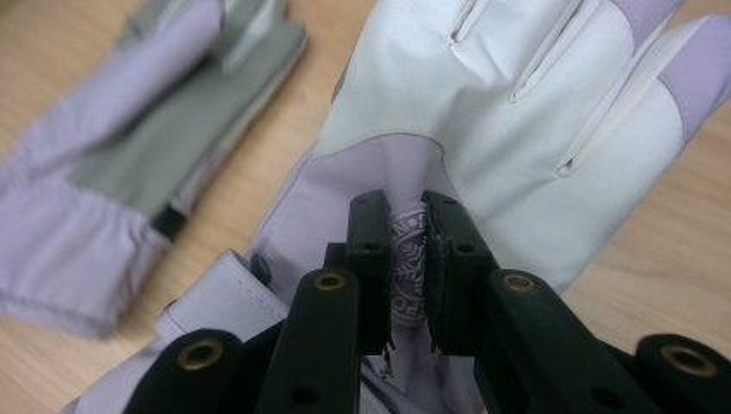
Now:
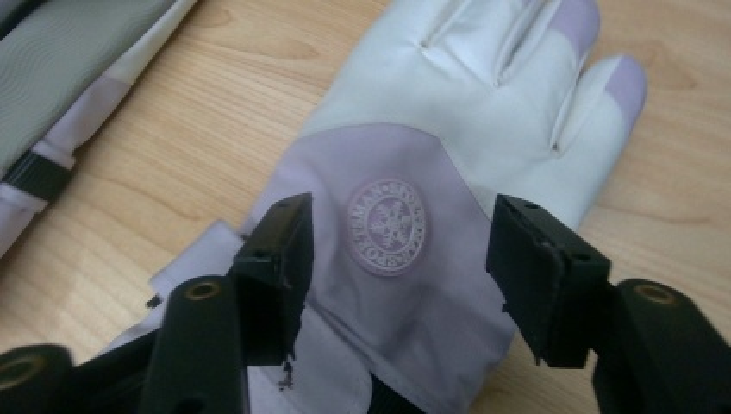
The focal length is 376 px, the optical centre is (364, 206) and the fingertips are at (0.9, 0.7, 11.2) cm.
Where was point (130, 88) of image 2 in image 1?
[229, 156]
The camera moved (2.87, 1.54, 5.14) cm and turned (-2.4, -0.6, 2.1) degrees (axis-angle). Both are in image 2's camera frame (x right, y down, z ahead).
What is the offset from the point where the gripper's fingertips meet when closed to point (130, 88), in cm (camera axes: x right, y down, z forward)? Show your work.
In image 1: (229, 156)
Lens distortion: small
Without the rotation = (229, 156) rotated by (2.4, 0.6, -2.1) degrees = (231, 145)
Parallax in x = 231 - 130 = 101 px
Pixels from centre = 231 - 364 = -133 px
Depth = (focal length * move right - pixels from centre * move ahead) / parallax = (376 * 2.87 - (-133) * 5.14) / 101 = (1079.12 - (-683.62)) / 101 = 1762.74 / 101 = 17.5 cm
Right of the camera: about -11.1 cm
Down from the camera: about -5.5 cm
Offset = (right, down, depth) - fingertips = (-11.1, -5.5, 17.5) - (0.9, 0.7, 11.2) = (-12.0, -6.2, 6.3) cm
Between the fingers? no
